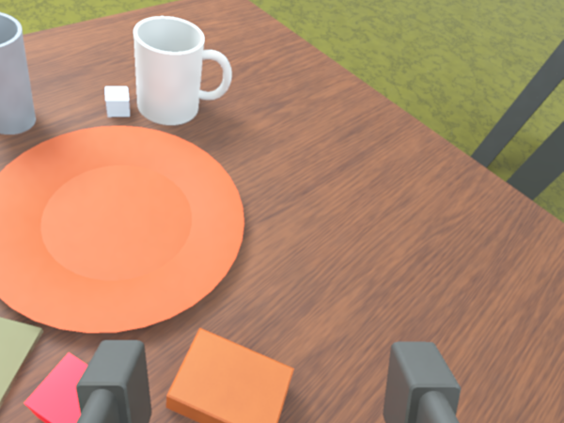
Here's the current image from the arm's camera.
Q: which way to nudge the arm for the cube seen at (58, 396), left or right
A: left
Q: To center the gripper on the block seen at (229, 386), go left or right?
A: left
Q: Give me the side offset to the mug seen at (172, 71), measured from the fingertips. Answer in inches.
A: left: 4.1 in
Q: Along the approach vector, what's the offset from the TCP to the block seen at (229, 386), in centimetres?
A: approx. 15.7 cm
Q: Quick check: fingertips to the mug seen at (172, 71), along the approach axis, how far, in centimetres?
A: approx. 39.3 cm
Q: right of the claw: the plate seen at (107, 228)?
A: no
